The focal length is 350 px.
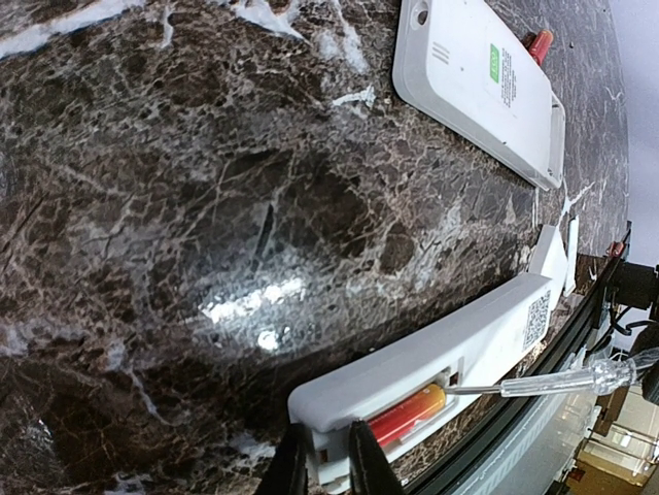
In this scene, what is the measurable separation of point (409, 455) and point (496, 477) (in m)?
0.165

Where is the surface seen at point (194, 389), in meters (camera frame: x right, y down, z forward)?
(-0.033, 0.036, 0.083)

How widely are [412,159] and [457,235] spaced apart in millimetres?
40

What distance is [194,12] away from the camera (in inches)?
2.66

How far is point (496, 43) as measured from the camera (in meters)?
0.108

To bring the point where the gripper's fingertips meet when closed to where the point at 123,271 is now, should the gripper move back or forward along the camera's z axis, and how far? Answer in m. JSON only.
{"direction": "back", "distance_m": 0.023}

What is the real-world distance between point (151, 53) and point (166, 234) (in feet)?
0.137

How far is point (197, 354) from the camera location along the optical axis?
82 millimetres

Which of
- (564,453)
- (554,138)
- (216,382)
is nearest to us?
(216,382)

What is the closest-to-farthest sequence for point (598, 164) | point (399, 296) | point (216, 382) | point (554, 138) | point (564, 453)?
point (216, 382), point (399, 296), point (554, 138), point (598, 164), point (564, 453)

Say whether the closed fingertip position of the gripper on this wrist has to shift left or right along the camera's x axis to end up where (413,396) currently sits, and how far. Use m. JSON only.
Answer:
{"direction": "right", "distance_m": 0.028}

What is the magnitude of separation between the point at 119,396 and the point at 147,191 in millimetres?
50

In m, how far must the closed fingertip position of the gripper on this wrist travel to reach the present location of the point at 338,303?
0.040

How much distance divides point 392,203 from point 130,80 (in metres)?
0.084

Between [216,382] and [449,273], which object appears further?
[449,273]

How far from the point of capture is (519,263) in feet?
0.576

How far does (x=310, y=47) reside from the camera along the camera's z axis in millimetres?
86

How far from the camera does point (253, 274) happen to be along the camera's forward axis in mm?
88

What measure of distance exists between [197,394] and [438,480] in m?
0.165

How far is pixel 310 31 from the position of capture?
0.280 ft

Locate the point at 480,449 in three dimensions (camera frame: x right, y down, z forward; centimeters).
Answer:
(10.8, 13.5, 19.6)

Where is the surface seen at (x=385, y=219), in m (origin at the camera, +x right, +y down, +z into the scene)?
(0.021, -0.009, 0.111)

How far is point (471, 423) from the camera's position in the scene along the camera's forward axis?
0.178 metres

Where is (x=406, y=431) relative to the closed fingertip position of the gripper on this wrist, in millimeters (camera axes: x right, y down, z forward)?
(26, 7, 12)

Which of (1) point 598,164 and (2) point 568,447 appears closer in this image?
(1) point 598,164

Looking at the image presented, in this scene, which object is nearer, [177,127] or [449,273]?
[177,127]

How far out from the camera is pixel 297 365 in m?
0.100
